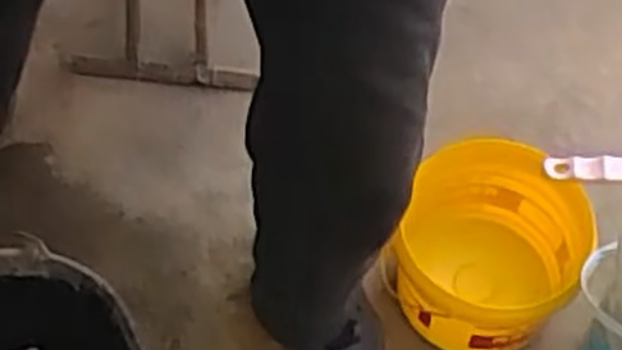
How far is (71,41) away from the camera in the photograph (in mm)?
1556

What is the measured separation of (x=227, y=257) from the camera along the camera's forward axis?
134.0 centimetres

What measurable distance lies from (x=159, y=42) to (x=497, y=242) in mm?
561

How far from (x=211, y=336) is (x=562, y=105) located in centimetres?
64.3

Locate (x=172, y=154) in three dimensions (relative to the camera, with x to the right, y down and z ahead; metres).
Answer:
(-0.199, -0.029, 1.423)

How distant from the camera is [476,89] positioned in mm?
1538

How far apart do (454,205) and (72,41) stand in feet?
2.17

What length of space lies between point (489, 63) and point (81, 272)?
2.413ft

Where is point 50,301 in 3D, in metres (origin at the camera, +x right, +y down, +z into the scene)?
(-0.321, 0.156, 1.212)

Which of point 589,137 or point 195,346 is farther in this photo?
point 589,137

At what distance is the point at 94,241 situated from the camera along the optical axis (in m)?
1.35

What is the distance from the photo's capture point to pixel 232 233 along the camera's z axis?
135.8 centimetres

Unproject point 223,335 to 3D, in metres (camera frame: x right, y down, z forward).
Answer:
(-0.114, 0.208, 1.278)

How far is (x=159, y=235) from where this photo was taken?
1365mm

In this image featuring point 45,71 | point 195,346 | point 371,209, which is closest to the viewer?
point 371,209

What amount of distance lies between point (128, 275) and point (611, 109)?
2.458ft

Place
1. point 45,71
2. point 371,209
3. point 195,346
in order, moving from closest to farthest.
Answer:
point 371,209 → point 195,346 → point 45,71

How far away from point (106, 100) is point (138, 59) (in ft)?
0.25

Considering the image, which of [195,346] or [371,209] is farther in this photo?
[195,346]

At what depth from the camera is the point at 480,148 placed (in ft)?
4.18

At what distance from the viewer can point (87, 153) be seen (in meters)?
1.42

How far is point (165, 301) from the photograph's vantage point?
4.270 ft
